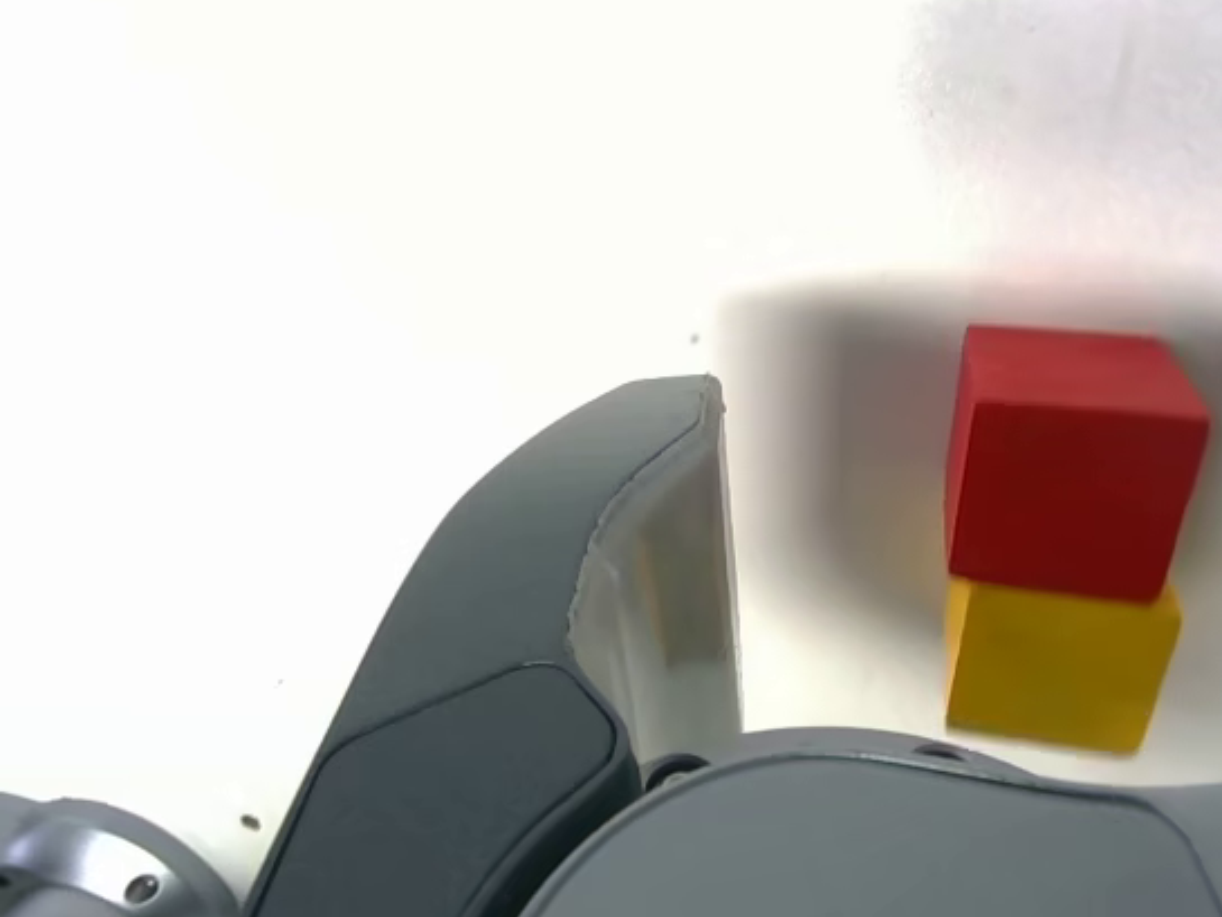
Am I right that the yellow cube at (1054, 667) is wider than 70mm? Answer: No.
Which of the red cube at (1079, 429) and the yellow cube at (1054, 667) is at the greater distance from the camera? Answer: The yellow cube.
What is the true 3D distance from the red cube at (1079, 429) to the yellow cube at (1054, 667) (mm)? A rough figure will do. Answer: 54mm.
